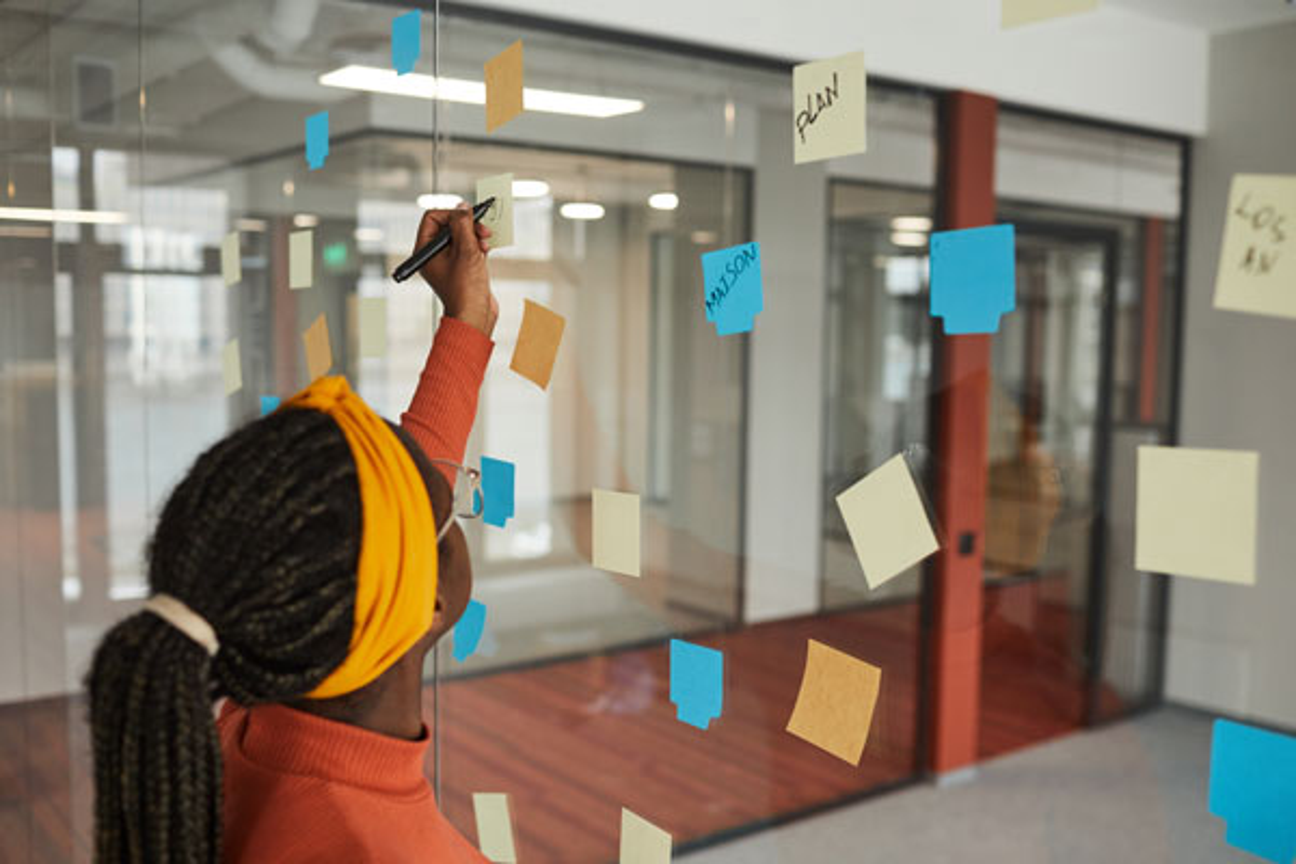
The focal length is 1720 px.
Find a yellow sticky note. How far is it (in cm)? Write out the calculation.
Pixel: (1197, 513)
Opposite edges: (1180, 448), (1215, 579)
Apparent size = √((1215 − 1180)² + (579 − 448)²) = 136 px
Physical size ≈ 7.7 cm
Depth = focal length × physical size ÷ apparent size = 1720 × 7.7 ÷ 136 = 97.4 cm
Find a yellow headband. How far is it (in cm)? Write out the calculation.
Pixel: (381, 541)
Opposite edges: (338, 376), (385, 670)
Apparent size = √((385 − 338)² + (670 − 376)²) = 298 px
Physical size ≈ 19.6 cm
Depth = focal length × physical size ÷ apparent size = 1720 × 19.6 ÷ 298 = 113.1 cm
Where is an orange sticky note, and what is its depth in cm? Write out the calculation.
Pixel: (837, 703)
Opposite edges: (834, 649), (837, 757)
Apparent size = √((837 − 834)² + (757 − 649)²) = 108 px
Physical size ≈ 7.5 cm
Depth = focal length × physical size ÷ apparent size = 1720 × 7.5 ÷ 108 = 119.4 cm
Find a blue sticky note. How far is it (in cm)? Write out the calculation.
Pixel: (973, 277)
Opposite edges: (960, 333), (986, 227)
Apparent size = √((986 − 960)² + (333 − 227)²) = 109 px
Physical size ≈ 7.0 cm
Depth = focal length × physical size ÷ apparent size = 1720 × 7.0 ÷ 109 = 110.5 cm
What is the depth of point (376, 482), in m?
1.120
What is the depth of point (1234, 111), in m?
1.027
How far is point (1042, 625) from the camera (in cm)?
141.9
